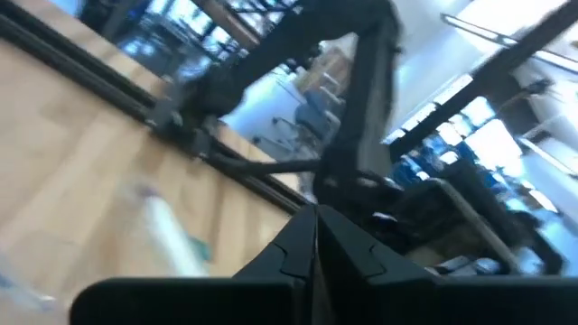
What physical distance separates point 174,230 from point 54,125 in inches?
8.57

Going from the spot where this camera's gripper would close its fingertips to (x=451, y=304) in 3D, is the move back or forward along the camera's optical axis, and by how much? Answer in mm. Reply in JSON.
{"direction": "back", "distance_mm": 74}

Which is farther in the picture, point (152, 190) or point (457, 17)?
point (457, 17)

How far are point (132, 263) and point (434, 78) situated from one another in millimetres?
4178

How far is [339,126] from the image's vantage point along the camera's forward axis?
11.56 inches

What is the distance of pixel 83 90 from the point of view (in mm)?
477

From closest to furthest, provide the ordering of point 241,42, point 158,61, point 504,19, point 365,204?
point 365,204 → point 241,42 → point 158,61 → point 504,19

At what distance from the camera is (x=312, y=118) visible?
101.19 inches

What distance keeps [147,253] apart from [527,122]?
5212 millimetres

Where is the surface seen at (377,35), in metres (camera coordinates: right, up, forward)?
(0.090, 0.136, 0.305)

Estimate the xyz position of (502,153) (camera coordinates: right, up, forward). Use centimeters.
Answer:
(315.1, 18.3, 430.7)

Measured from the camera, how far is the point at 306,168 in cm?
62.1

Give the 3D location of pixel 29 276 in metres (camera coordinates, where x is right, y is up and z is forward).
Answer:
(-0.250, -0.106, 0.276)

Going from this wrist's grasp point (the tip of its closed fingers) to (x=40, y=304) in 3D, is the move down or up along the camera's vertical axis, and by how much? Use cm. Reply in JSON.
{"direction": "down", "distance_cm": 11.0}

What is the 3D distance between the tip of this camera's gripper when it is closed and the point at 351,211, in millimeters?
154

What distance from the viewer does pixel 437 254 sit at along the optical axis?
0.148 meters

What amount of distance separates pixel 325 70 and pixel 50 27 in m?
3.541

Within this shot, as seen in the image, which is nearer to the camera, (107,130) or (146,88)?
(107,130)

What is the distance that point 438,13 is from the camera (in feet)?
11.808

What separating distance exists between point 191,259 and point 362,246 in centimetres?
38.8

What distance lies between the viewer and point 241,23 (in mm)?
1655

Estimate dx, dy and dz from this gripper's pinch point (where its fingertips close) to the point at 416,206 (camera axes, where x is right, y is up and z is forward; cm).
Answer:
(5.8, -0.3, 4.7)

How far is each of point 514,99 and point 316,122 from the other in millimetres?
3382

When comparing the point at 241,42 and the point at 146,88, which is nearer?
the point at 146,88

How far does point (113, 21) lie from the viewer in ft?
5.166

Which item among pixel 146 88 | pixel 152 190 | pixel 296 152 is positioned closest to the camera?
pixel 152 190

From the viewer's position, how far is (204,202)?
51.5 centimetres
